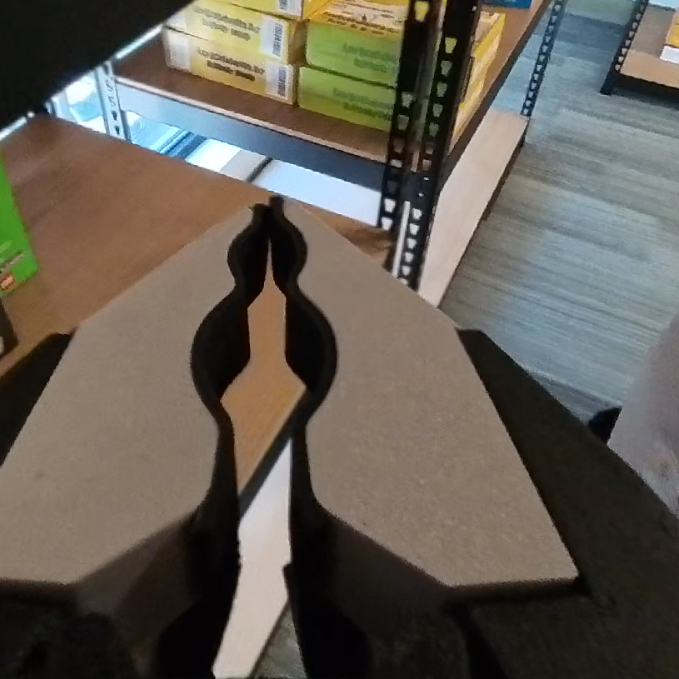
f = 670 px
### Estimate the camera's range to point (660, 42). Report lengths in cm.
248 cm.

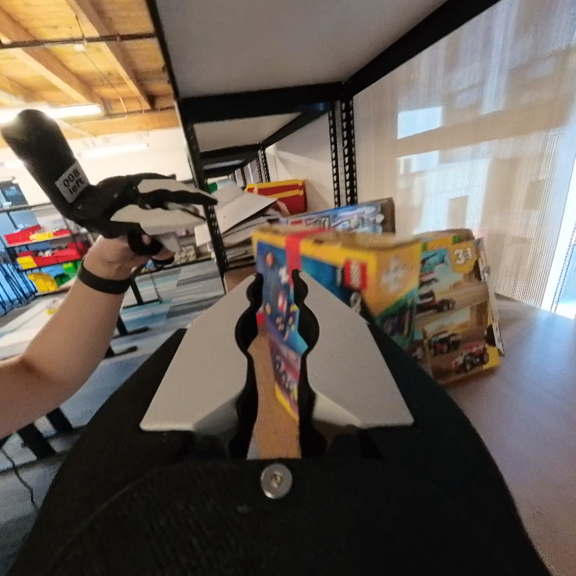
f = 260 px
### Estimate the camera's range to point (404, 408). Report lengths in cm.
7 cm.

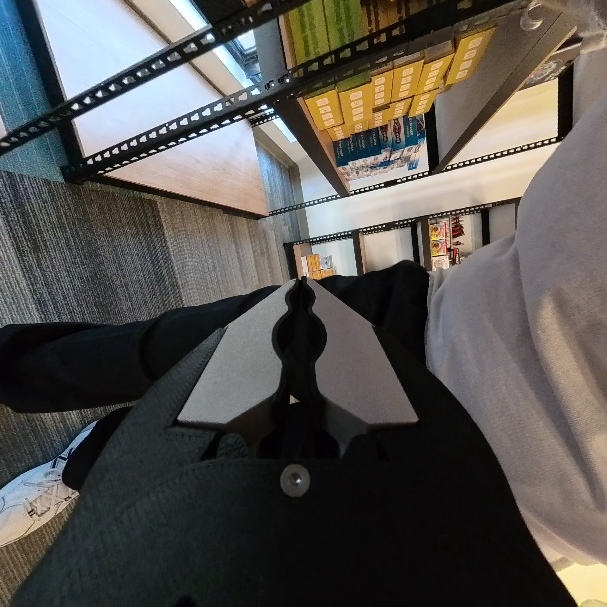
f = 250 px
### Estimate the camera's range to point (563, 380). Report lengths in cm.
14 cm.

